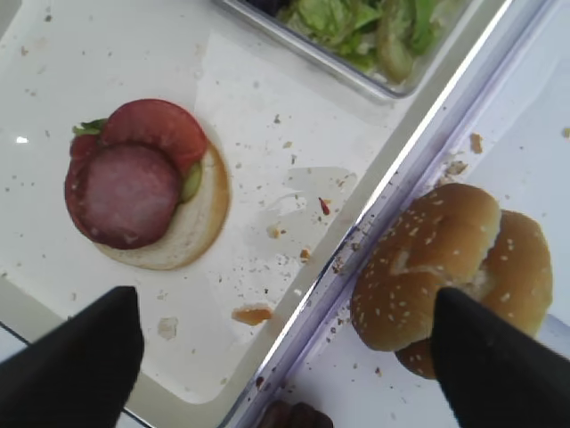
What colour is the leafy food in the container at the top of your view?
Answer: Green
Does aligning the hand with the meat patty @ (125, 192) involve moving right? Yes or no?
Answer: No.
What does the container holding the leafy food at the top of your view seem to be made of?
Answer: It seems to be made of metal.
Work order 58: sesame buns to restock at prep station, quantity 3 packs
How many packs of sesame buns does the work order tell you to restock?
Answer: 3 packs
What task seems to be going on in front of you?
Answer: Assembling a sandwich
